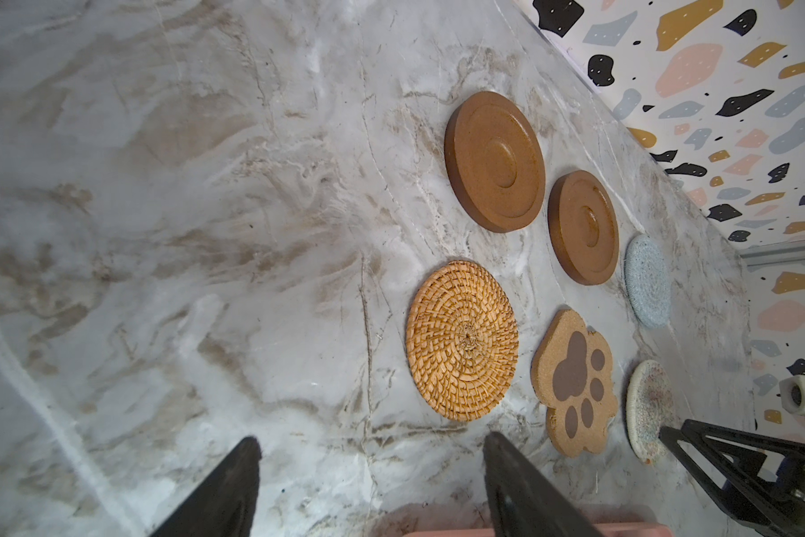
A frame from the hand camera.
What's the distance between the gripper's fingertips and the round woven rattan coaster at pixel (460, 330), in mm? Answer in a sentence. The distance separating the round woven rattan coaster at pixel (460, 330) from the fingertips is 139 mm.
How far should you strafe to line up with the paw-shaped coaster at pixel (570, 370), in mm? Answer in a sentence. Measured left/right from the fingertips, the paw-shaped coaster at pixel (570, 370) sits 180 mm to the right.
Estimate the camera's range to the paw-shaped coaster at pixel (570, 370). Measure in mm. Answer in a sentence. In camera coordinates, the paw-shaped coaster at pixel (570, 370) has a depth of 270 mm.
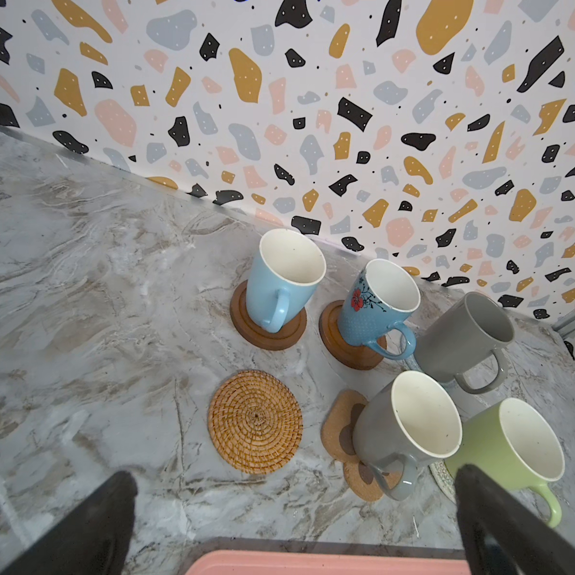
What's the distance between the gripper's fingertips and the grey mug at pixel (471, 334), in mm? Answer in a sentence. The distance separating the grey mug at pixel (471, 334) from the fingertips is 402 mm.
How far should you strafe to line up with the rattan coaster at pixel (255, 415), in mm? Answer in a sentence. Measured left/right from the fingertips, the rattan coaster at pixel (255, 415) sits 42 mm to the left.
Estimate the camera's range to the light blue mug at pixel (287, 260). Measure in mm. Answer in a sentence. In camera coordinates, the light blue mug at pixel (287, 260) has a depth of 405 mm.
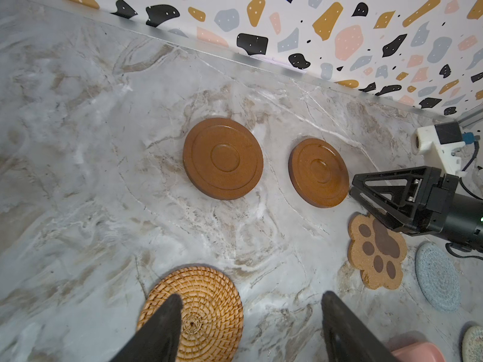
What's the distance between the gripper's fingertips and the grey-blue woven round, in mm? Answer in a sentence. The distance separating the grey-blue woven round from the fingertips is 430 mm.
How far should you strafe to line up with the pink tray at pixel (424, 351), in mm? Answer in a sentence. Measured left/right from the fingertips, the pink tray sits 255 mm to the right.
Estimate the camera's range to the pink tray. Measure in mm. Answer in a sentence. In camera coordinates, the pink tray has a depth of 298 mm.
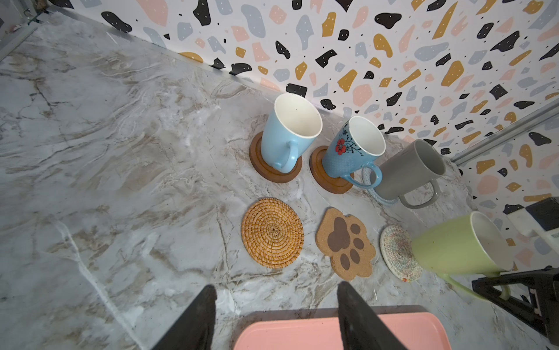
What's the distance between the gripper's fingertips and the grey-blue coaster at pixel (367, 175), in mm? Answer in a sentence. The distance separating the grey-blue coaster from the fingertips is 434 mm.
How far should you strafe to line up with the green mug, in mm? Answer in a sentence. Measured left/right from the fingertips, the green mug sits 278 mm to the right.
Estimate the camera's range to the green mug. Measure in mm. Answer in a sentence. In camera coordinates, the green mug has a depth of 291 mm.
